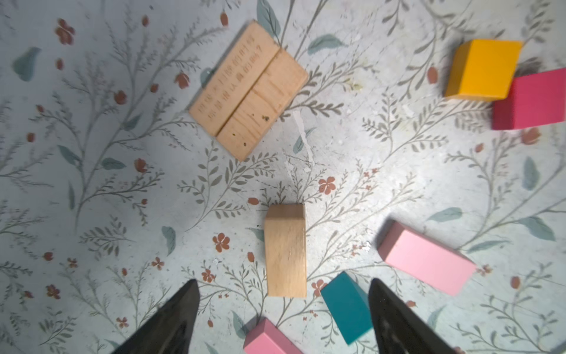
Q1. The tan wood block @ (250, 55) length?
A1. 7.4 centimetres.

Q2. How wide is the tan wood block @ (250, 55), so I know how far to open the claw?
A2. 2.5 centimetres.

Q3. Please compare the pink slab @ (266, 341) and the tan wood block @ (250, 55) and say which is nearer to the camera.
A3. The tan wood block.

Q4. how far the tan wood block @ (250, 55) from the pink slab @ (266, 341)
A4. 21.8 centimetres.

